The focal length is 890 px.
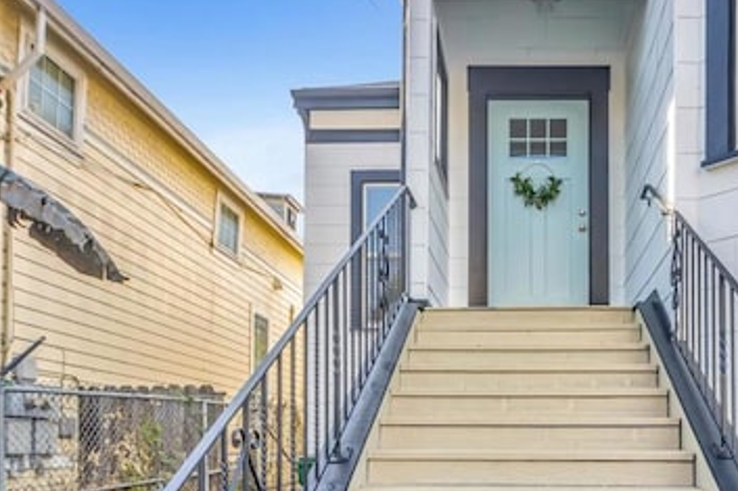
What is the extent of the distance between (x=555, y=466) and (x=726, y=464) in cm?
72

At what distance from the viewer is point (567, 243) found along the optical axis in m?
7.03

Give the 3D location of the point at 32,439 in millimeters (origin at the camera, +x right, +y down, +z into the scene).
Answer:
(-2339, 1373, 6535)

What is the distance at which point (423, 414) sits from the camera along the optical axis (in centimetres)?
422

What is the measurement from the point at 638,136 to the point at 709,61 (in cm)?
187

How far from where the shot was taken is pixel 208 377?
1169 centimetres

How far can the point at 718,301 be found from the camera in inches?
147

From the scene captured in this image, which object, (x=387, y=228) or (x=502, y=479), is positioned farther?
(x=387, y=228)

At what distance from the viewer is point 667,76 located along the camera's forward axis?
4.58m

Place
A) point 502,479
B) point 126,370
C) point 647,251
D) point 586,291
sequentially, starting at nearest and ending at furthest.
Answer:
point 502,479
point 647,251
point 586,291
point 126,370

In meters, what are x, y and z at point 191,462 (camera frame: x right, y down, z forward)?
(-0.45, 0.56, 2.34)

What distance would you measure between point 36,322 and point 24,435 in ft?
4.00

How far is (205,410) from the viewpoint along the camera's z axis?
28.6ft

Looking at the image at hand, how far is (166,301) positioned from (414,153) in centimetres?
542

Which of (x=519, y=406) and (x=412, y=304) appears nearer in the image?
(x=519, y=406)

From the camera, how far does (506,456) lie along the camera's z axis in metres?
3.68

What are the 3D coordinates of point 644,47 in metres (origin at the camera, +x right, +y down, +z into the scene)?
(1.82, -1.31, 5.74)

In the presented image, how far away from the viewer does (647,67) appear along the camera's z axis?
5.59 metres

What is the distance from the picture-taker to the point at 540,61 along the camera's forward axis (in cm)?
711

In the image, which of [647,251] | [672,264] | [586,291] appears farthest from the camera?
[586,291]

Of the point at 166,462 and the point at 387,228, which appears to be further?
the point at 166,462

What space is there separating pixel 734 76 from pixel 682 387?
1481mm

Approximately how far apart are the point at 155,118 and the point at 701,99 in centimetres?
676
